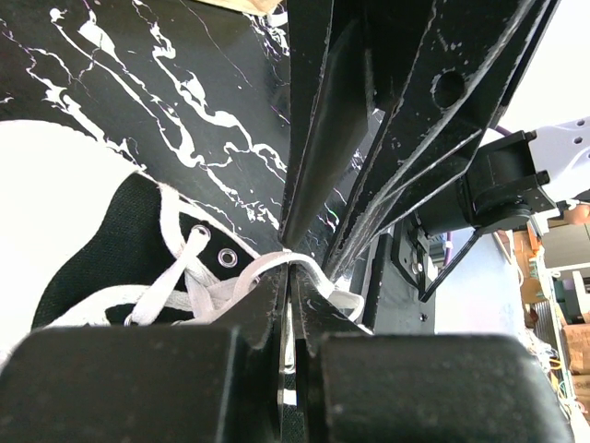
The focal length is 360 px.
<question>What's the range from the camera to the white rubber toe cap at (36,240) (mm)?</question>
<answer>114 mm</answer>
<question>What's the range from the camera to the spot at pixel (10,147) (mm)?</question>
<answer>115 mm</answer>
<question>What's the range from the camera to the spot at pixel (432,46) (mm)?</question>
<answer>91 mm</answer>
